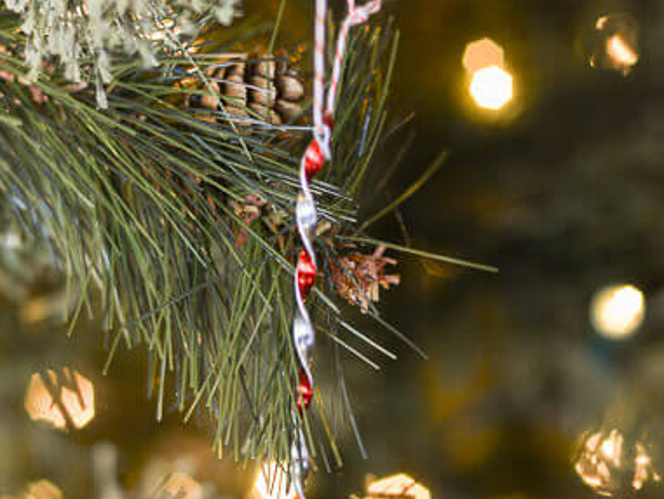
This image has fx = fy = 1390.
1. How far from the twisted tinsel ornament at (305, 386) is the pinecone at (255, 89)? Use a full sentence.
From the pinecone at (255, 89) to the twisted tinsel ornament at (305, 386) it is 66 millimeters.
